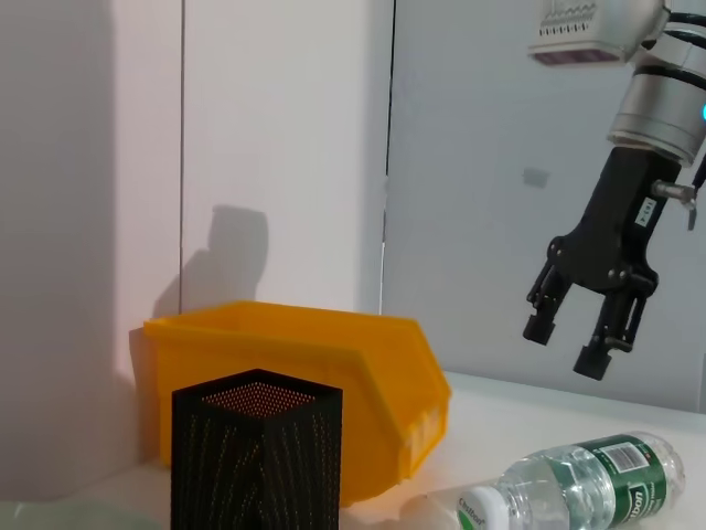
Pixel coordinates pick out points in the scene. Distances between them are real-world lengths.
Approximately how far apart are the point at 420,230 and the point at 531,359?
219mm

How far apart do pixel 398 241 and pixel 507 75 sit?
0.253 m

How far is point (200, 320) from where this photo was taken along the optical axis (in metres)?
0.582

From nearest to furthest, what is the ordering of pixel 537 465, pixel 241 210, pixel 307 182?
pixel 537 465
pixel 241 210
pixel 307 182

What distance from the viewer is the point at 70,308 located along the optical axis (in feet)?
1.583

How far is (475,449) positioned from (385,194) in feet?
1.338

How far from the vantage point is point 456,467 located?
0.574 m

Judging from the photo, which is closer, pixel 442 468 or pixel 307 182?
pixel 442 468

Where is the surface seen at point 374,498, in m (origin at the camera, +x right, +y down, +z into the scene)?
(0.022, 0.174, 0.507)

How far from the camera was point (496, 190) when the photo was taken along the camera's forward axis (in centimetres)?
85.6

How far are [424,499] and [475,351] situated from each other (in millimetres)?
395

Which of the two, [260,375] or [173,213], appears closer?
[260,375]

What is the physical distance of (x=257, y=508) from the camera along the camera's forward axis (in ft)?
1.146

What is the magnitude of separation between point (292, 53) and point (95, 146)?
0.916 feet

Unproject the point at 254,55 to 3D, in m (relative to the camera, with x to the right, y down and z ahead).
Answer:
(-0.087, -0.202, 0.644)

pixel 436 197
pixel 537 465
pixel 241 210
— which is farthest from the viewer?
pixel 436 197

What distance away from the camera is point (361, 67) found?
832 millimetres

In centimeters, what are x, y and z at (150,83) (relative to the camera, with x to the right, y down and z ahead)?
(-15.3, -14.5, 53.2)

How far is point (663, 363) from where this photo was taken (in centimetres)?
78.7

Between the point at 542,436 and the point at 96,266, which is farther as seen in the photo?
the point at 542,436

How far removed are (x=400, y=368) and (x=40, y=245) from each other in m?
0.300

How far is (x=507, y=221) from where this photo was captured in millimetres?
852

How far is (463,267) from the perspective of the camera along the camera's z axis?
0.881 m
